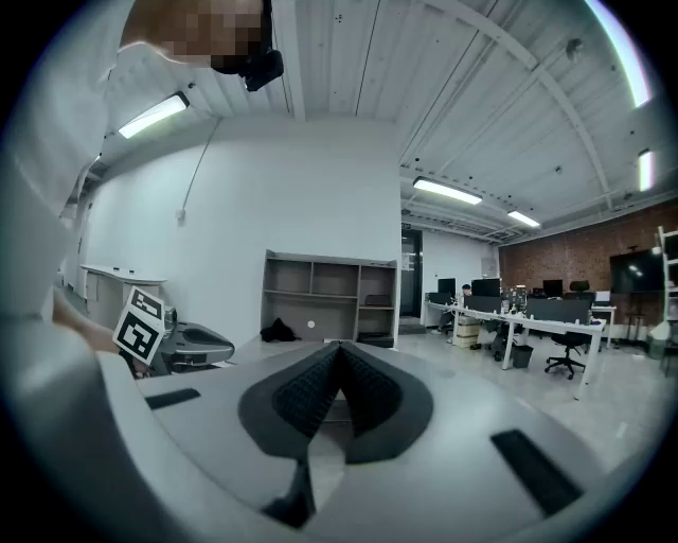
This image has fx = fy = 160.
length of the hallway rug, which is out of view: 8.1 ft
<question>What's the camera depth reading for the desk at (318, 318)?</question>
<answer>43.5 in</answer>
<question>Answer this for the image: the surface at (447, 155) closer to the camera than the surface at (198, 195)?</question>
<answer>no</answer>
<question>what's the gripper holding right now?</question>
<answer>nothing</answer>
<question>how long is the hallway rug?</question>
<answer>the hallway rug is 8.1 ft long.</answer>
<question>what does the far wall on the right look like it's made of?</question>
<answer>it looks like it's made of brick.</answer>
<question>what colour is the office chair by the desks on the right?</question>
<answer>the office chair is black.</answer>
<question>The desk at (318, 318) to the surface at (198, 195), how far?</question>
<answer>61.6 in</answer>
